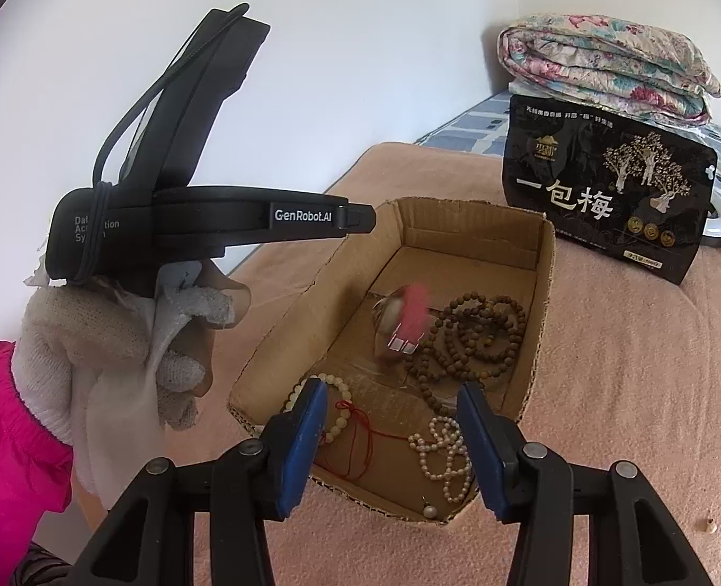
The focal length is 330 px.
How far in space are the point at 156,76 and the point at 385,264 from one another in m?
0.35

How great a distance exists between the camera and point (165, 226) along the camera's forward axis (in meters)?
0.09

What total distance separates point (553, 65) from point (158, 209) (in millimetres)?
1095

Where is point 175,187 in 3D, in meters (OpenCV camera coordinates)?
(-0.063, -0.035, 0.093)

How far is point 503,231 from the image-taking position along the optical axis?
28.6cm

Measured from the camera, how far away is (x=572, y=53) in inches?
24.18

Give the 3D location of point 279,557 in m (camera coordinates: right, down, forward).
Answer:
(-0.062, 0.185, 0.169)

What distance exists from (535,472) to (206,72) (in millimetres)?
158

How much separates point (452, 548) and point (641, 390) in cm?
18.4

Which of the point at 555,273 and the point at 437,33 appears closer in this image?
the point at 555,273

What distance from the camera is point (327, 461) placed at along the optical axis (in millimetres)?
210

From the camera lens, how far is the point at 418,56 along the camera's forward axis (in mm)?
577

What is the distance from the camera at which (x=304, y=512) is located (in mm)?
192

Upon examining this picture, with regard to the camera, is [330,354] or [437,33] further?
[437,33]

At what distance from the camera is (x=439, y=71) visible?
0.65 metres

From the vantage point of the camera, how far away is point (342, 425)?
223mm

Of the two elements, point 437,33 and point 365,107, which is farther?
point 437,33
